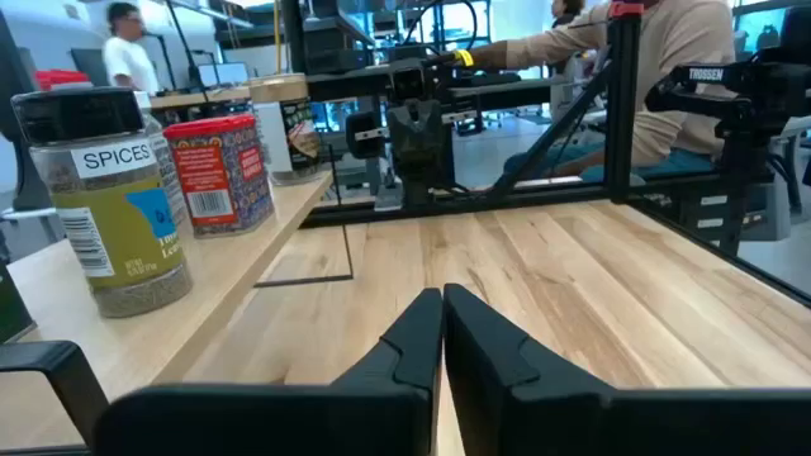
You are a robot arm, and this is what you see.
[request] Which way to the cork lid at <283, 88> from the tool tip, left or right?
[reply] left
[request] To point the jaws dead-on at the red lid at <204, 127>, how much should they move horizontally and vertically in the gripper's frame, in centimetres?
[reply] left by 15.2 cm; up by 2.7 cm
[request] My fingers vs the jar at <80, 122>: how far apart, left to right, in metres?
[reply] left by 0.158 m
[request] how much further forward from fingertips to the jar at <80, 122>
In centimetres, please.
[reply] 9.1 cm
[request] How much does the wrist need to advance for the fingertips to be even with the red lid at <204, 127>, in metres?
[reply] 0.193 m
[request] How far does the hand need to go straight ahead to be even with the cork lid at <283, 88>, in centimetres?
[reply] 36.1 cm
